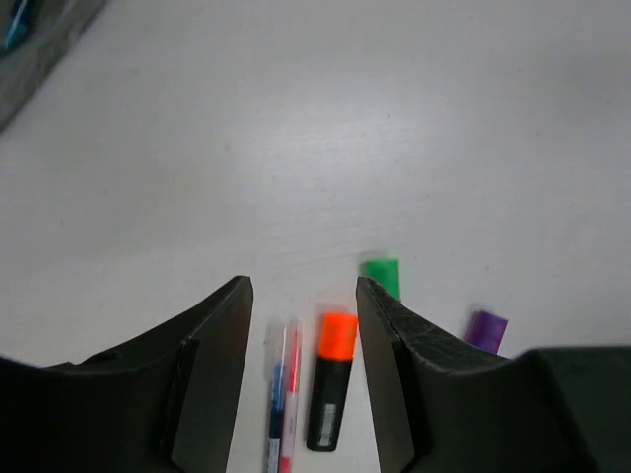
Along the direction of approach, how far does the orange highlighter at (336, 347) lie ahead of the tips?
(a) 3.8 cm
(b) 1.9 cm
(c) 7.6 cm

a

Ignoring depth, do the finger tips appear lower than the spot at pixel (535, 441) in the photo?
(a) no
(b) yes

a

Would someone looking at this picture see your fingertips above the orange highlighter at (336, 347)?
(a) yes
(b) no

a

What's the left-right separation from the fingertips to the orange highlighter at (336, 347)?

2.0 cm to the right

